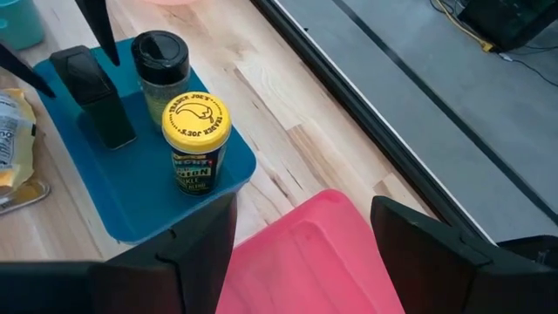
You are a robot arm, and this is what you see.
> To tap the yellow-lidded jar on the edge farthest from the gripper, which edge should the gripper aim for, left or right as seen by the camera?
left
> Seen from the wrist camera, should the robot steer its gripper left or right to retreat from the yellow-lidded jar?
right
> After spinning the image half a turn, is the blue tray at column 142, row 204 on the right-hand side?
yes
